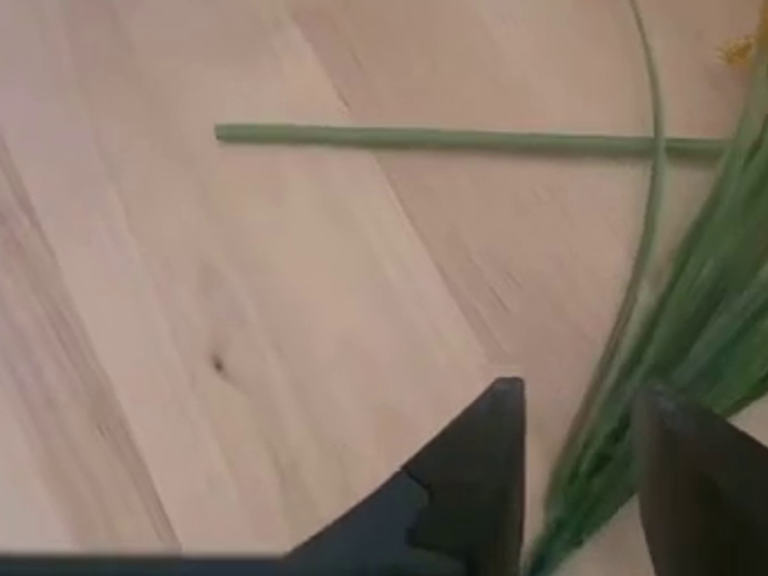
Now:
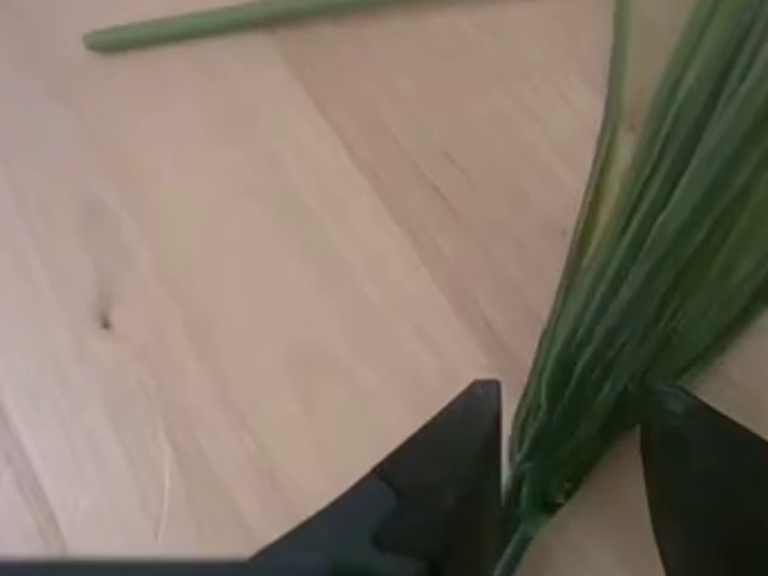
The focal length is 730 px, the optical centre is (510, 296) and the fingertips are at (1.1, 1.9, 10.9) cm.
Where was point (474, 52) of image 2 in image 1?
[536, 200]
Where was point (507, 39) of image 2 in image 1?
[561, 194]
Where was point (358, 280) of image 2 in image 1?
[434, 360]
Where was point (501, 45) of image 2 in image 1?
[556, 198]
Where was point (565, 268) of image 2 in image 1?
[595, 376]
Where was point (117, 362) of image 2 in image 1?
[227, 398]
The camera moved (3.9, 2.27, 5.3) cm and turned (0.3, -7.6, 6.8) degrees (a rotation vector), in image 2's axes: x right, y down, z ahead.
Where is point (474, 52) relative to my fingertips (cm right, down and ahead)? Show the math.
In image 1: (536, 200)
Lens distortion: small
Corrected for the turn = (536, 200) rotated by (-0.3, 7.6, -6.8) degrees = (622, 194)
Parallax in x = 622 - 474 = 148 px
Pixels from centre = 622 - 510 = 112 px
Depth = (focal length * move right - pixels from centre * move ahead) / parallax = (730 * 3.9 - 112 * 5.3) / 148 = (2847 - 593.6) / 148 = 2253.4 / 148 = 15.2 cm
Right of the camera = (x - centre x) * depth / focal length = (474 - 510) * 15.2 / 730 = -0.7 cm
Down from the camera = (y - centre y) * depth / focal length = (52 - 296) * 15.2 / 730 = -5.1 cm
From the fingertips = (right, down, depth) - fingertips = (-0.7, -5.1, 15.2) - (1.1, 1.9, 10.9) = (-1.8, -7.0, 4.3) cm
Between the fingers? no
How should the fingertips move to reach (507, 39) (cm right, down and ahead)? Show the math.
In image 1: (561, 194)
Lens distortion: small
Corrected for the turn = (561, 194) rotated by (-0.3, 7.6, -6.8) degrees = (647, 185)
Parallax in y = 185 - 39 = 146 px
Pixels from centre = 185 - 296 = -111 px
Depth = (focal length * move down - pixels from centre * move ahead) / parallax = (730 * 2.27 - (-111) * 5.3) / 146 = (1657.1 - (-588.3)) / 146 = 2245.4 / 146 = 15.4 cm
Right of the camera = (x - centre x) * depth / focal length = (507 - 510) * 15.4 / 730 = -0.1 cm
Down from the camera = (y - centre y) * depth / focal length = (39 - 296) * 15.4 / 730 = -5.4 cm
From the fingertips = (right, down, depth) - fingertips = (-0.1, -5.4, 15.4) - (1.1, 1.9, 10.9) = (-1.2, -7.3, 4.5) cm
Between the fingers? no
